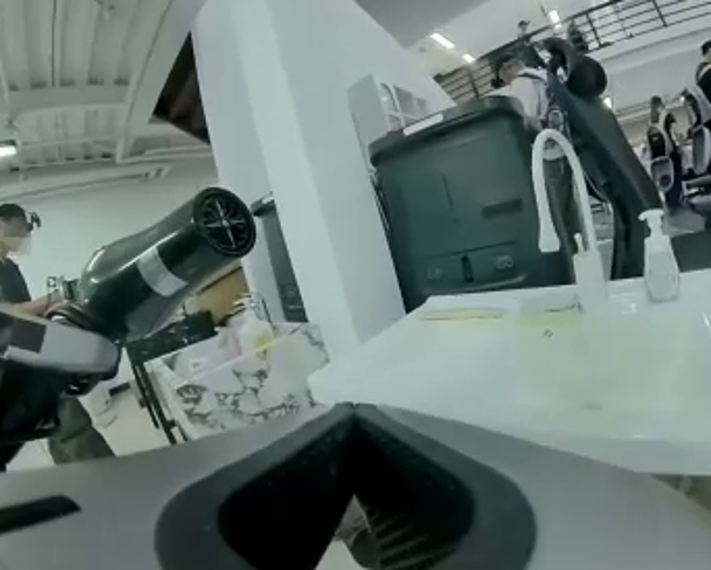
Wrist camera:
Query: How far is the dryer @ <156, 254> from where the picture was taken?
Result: around 17.7 cm
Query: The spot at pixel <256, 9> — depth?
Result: around 78.9 cm
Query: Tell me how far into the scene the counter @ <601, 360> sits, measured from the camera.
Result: around 39.6 cm
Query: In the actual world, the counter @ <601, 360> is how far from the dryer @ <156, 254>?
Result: around 55.3 cm
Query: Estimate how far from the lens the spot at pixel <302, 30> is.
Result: around 84.0 cm
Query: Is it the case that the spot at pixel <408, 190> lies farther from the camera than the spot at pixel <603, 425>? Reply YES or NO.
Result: YES
